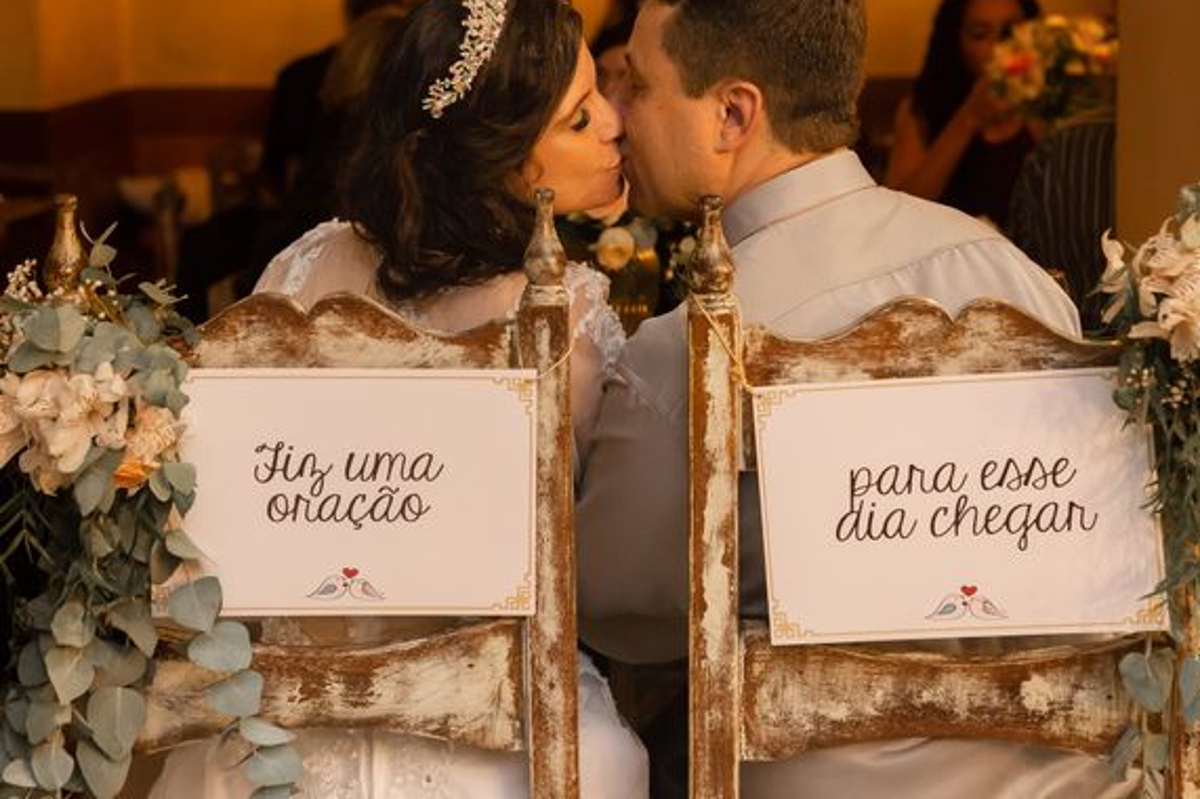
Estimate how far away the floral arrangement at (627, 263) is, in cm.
371.9
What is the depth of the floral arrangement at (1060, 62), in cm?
591.8
